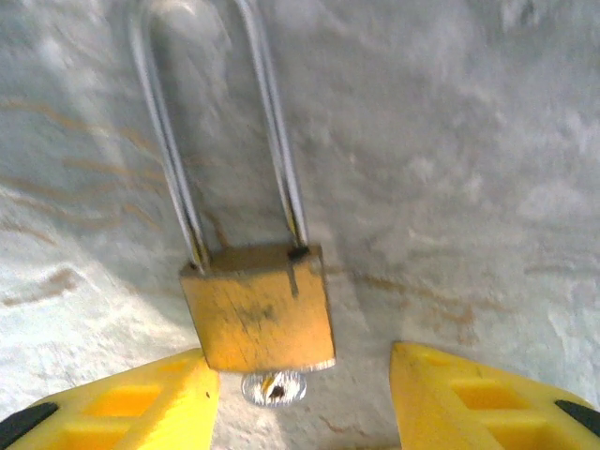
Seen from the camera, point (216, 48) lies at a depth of 66 millimeters.
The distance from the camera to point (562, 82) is 66 millimeters.
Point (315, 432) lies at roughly 108 millimeters from the camera.
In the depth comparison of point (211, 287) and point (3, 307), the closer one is point (211, 287).
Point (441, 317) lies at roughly 89 millimeters from the camera.
